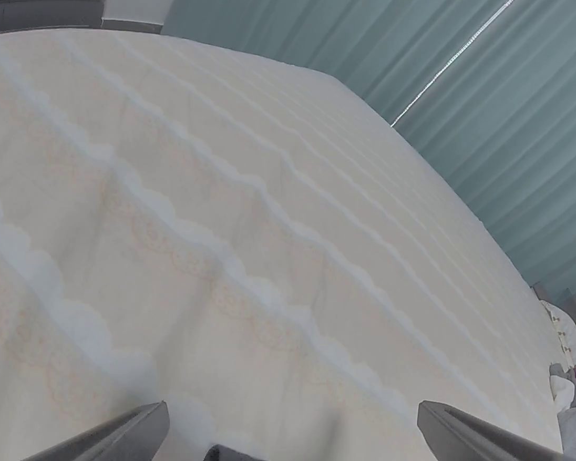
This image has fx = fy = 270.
(1) Which is nearer to the camera, would you say: the spot at (368,314) or the spot at (147,44)?
Solution: the spot at (368,314)
(2) Which is nearer to the camera, would you say: the spot at (464,288) or the spot at (70,222)?
Solution: the spot at (70,222)
(3) Which is nearer to the camera, would you say: the spot at (361,63) or the spot at (146,324)?
Solution: the spot at (146,324)
